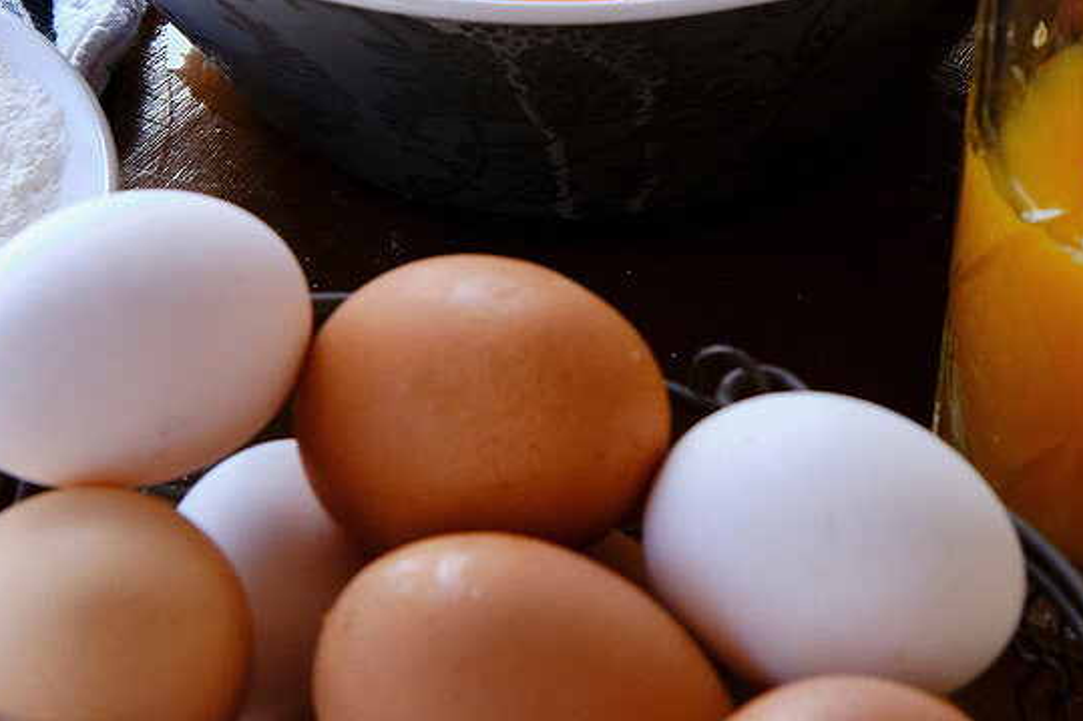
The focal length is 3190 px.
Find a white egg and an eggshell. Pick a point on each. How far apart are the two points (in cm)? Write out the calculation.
White egg: pixel (834, 543), depth ≈ 44.8 cm
Eggshell: pixel (513, 709), depth ≈ 42.7 cm
Gap across the image ≈ 4.8 cm
Depth gap = 44.8 - 42.7 = 2.1 cm
Straight-line distance = √(gap across the image² + depth gap²) = √(4.8² + 2.1²) = 5.2 cm
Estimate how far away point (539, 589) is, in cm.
43.6
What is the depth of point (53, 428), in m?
0.457
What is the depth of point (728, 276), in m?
0.605
